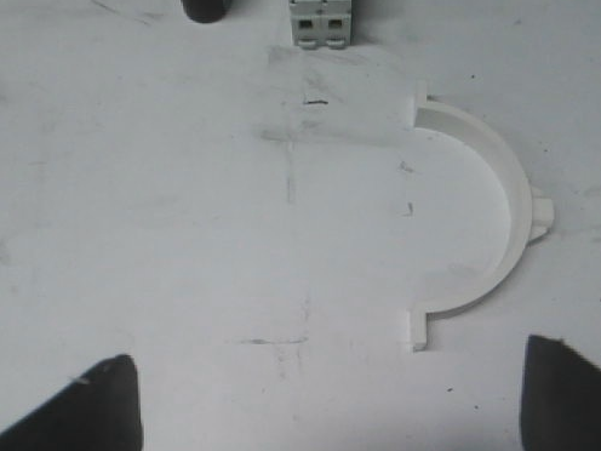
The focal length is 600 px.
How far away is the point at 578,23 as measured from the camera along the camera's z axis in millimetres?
367

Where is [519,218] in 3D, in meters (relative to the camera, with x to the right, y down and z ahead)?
(0.114, -0.003, 0.307)

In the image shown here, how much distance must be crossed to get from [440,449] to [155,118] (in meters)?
0.240

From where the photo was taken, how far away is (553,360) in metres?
0.102

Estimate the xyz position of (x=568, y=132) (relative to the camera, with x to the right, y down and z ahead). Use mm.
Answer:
(155, -53, 341)

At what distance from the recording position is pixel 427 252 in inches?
12.54

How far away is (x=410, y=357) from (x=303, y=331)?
0.056 m

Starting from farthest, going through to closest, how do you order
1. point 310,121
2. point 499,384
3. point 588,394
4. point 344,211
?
point 310,121 > point 344,211 > point 499,384 > point 588,394

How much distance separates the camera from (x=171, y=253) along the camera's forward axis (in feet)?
1.068

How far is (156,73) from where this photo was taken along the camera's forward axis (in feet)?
1.207

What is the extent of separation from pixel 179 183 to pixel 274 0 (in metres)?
0.137

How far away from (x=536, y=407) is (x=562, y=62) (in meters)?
0.303

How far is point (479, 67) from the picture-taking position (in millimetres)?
360

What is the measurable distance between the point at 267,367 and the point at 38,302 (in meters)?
0.126

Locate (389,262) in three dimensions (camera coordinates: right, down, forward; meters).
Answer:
(0.048, 0.020, 0.318)

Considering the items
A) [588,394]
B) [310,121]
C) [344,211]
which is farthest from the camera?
[310,121]

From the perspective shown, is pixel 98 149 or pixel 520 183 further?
pixel 98 149

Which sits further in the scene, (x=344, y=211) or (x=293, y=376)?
(x=344, y=211)

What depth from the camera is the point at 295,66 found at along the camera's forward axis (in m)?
0.366

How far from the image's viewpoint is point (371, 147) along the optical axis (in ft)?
1.128

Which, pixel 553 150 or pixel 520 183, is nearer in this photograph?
pixel 520 183

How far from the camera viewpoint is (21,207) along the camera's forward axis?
34.0cm

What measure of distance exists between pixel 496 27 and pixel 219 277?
0.748 feet
